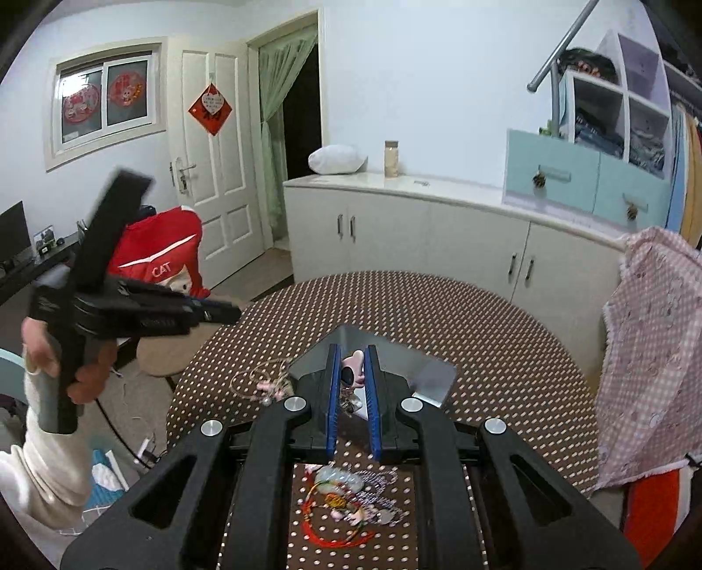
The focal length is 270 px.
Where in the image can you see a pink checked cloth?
(649, 350)

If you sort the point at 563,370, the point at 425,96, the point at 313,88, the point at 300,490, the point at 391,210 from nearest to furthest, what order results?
the point at 300,490 < the point at 563,370 < the point at 391,210 < the point at 425,96 < the point at 313,88

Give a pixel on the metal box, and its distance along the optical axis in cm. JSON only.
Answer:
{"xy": [435, 382], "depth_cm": 22.8}

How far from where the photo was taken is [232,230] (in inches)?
79.09

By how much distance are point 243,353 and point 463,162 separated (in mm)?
1337

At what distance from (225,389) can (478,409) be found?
0.304 metres

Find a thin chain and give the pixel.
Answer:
(263, 382)

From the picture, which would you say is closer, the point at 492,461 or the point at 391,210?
the point at 492,461

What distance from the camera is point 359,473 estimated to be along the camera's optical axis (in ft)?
0.686

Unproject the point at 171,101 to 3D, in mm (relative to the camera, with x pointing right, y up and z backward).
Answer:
(-1143, 1184, -1141)

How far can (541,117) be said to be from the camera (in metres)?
0.854

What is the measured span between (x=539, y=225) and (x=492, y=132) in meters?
0.625

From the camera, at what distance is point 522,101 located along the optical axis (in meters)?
0.868

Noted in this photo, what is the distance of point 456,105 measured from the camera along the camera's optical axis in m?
1.069

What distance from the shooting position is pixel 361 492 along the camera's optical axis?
0.190m

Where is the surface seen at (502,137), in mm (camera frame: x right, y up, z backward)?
(740, 723, -1026)

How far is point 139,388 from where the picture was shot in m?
1.024

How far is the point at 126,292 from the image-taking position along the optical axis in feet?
0.402

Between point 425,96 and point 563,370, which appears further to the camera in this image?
point 425,96

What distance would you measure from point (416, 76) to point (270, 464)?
1596 mm
